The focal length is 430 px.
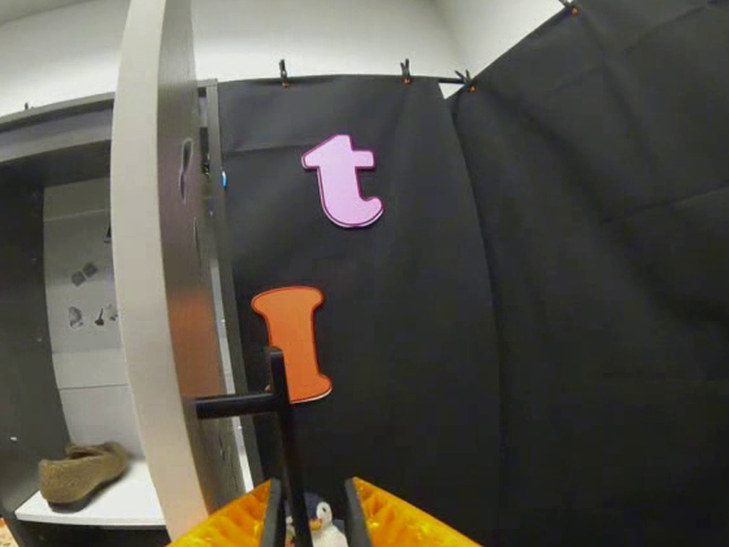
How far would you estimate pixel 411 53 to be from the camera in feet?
4.401

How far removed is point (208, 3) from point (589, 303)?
1.609 m

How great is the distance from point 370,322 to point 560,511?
0.786 m

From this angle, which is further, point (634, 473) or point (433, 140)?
point (433, 140)

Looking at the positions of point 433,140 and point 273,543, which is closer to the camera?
point 273,543

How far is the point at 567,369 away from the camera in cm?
93.5

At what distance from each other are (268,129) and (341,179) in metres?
0.254

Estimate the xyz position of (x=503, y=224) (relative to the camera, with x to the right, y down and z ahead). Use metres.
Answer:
(0.382, -0.158, 1.119)

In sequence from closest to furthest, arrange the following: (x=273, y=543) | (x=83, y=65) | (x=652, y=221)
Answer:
(x=273, y=543) → (x=652, y=221) → (x=83, y=65)

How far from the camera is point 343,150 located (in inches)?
43.24

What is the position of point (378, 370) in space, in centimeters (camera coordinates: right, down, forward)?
(3.9, 27.4, 102.7)

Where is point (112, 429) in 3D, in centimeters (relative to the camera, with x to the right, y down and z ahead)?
(-43.8, 31.2, 60.6)

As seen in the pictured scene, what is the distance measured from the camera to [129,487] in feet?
1.560

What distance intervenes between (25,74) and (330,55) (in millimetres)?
1025

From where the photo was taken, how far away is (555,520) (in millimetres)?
873

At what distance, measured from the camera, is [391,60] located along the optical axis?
130.7 cm

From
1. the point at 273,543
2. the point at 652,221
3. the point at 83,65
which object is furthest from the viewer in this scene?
the point at 83,65

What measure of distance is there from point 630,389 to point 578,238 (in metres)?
0.401

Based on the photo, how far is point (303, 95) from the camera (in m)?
1.105

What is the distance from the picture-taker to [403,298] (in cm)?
107.2

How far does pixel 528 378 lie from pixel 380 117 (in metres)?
0.912

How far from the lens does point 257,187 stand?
1026mm

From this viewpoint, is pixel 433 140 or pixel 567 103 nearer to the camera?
pixel 567 103
